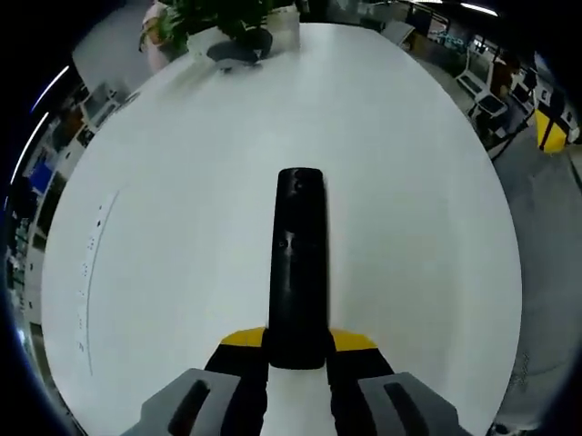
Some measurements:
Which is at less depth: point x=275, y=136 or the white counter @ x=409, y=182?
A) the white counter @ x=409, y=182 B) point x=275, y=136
A
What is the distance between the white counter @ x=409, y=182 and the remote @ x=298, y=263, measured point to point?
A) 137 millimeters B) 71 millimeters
A
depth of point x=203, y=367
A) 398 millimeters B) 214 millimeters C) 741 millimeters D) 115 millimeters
D
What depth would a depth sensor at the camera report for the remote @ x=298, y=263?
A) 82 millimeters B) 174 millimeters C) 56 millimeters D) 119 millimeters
D
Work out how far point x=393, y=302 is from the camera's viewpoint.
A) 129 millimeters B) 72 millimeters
A
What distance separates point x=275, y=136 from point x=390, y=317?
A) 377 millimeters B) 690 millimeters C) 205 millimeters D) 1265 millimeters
C
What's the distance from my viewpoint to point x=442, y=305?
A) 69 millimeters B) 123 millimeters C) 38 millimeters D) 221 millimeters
B
